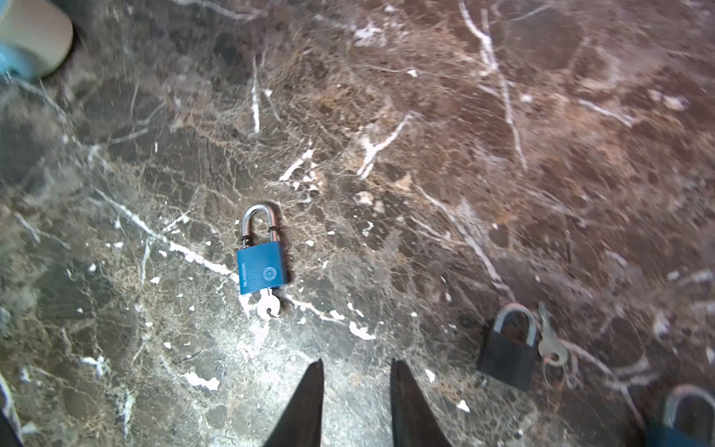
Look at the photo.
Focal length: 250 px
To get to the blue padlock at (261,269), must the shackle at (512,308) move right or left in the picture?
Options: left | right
left
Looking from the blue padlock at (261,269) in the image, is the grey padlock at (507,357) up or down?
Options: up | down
down
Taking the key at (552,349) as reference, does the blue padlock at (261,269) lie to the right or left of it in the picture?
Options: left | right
left
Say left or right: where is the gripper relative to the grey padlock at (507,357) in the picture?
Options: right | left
left
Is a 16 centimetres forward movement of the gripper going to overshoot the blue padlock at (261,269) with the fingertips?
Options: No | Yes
Yes
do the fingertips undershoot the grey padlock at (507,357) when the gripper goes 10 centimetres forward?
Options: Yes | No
No
